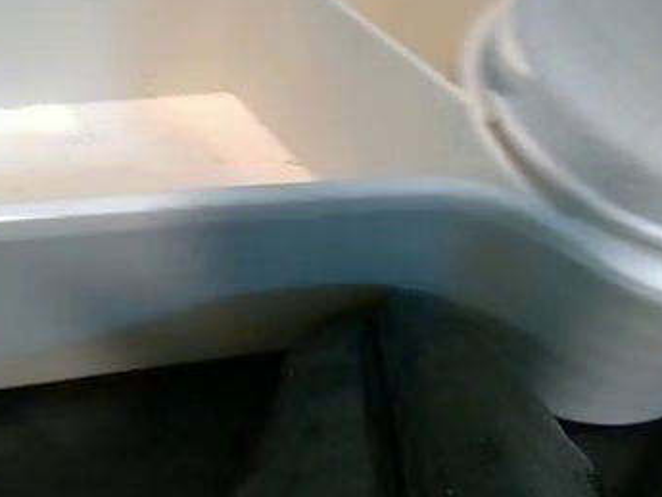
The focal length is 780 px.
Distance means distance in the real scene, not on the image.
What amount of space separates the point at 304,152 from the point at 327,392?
0.06 m

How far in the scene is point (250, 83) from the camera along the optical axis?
131 mm

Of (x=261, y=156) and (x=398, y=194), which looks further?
(x=261, y=156)

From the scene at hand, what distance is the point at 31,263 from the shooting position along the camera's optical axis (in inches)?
2.74

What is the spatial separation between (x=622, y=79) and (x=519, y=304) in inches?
1.06

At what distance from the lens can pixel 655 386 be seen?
9.2cm

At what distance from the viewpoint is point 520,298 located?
86 mm

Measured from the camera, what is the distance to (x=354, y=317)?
0.263 feet

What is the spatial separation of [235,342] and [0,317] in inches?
1.04

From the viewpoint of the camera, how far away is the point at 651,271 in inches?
3.03

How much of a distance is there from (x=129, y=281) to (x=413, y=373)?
2.9 centimetres

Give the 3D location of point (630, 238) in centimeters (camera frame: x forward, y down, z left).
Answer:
(7.7, -0.1, -2.9)

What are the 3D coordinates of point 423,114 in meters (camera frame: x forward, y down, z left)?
(0.090, -0.016, -0.011)

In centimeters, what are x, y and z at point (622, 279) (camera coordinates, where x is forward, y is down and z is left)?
(7.7, 0.3, -2.9)

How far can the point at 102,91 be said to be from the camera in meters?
0.13

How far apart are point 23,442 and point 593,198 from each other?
0.07 m

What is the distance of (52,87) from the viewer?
12.5cm

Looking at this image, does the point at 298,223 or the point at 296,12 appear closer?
the point at 298,223

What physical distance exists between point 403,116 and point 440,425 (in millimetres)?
41

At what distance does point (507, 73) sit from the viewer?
0.08 metres
